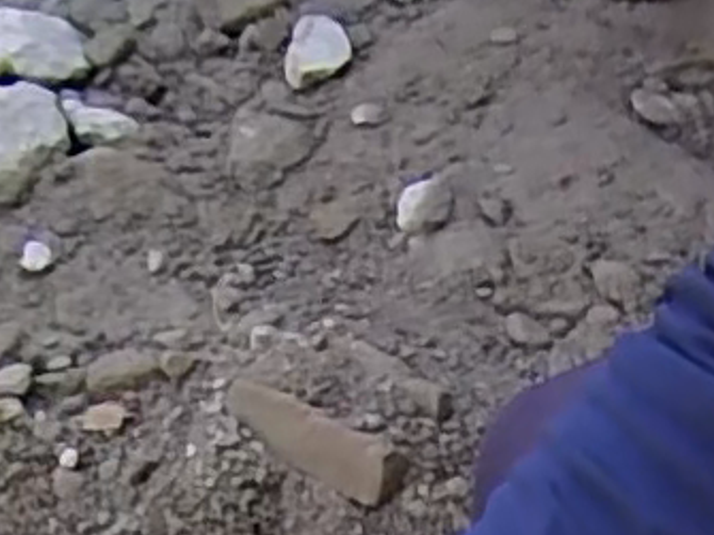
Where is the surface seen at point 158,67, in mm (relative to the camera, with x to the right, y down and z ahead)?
(-255, -258, 1586)

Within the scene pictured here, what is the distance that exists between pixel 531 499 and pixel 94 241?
1.018 meters

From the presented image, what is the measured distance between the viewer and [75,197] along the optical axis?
1368 millimetres

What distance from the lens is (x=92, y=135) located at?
143.1cm

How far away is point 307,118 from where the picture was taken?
4.858ft

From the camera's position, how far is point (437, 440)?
107.5cm

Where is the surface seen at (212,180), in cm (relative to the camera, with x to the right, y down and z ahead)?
(-16.4, -9.9, 139.9)

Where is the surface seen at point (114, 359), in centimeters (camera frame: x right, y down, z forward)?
(-23.9, 9.0, 122.0)

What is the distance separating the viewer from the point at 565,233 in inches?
50.08

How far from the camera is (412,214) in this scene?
4.270ft

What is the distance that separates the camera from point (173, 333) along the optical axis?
4.085 ft

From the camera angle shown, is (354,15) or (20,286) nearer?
(20,286)

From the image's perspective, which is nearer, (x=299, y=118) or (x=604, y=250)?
(x=604, y=250)

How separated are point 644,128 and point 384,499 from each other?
0.605 metres

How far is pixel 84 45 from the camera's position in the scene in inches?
61.91

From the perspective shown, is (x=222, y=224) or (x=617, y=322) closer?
(x=617, y=322)

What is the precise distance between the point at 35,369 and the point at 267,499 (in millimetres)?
278

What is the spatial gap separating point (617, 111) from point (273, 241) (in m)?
0.445

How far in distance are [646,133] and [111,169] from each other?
0.614 meters

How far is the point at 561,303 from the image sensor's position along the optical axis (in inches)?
46.98

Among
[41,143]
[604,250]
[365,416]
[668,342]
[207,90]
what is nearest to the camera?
[668,342]

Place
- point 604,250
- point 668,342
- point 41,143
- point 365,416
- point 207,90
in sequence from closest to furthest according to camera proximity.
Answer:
point 668,342
point 365,416
point 604,250
point 41,143
point 207,90

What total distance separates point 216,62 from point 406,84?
0.255 meters
